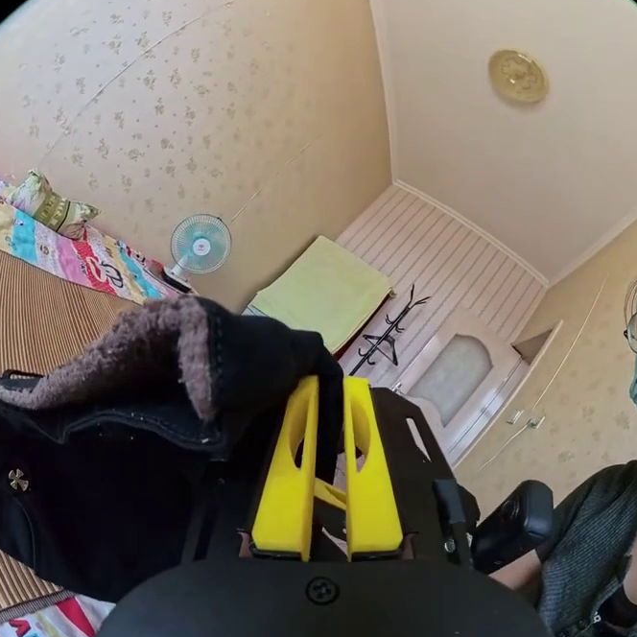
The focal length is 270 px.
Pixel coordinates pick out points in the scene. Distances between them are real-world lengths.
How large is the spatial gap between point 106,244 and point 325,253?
6.697 ft

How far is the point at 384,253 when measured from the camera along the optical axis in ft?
10.202

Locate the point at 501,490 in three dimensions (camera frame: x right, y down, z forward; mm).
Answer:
(812, 713, 850)

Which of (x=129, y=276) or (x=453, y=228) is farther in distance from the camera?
(x=453, y=228)

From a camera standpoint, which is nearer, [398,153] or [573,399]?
[573,399]

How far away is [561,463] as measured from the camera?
2.071 feet

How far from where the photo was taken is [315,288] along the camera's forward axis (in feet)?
8.973

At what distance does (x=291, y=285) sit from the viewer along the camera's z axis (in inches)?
109.45

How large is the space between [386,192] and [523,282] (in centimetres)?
205.3

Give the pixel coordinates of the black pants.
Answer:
(111, 466)

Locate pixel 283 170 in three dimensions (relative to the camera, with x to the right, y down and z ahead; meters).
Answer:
(-0.302, -1.277, 2.185)

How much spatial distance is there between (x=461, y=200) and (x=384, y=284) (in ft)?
4.889

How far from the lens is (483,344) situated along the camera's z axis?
2.498m

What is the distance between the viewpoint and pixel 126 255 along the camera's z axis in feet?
4.622

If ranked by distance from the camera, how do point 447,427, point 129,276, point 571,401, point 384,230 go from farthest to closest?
point 384,230 → point 447,427 → point 129,276 → point 571,401

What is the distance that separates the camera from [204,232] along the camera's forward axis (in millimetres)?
1659

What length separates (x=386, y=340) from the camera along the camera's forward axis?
2658 millimetres

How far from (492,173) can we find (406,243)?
126.8 centimetres
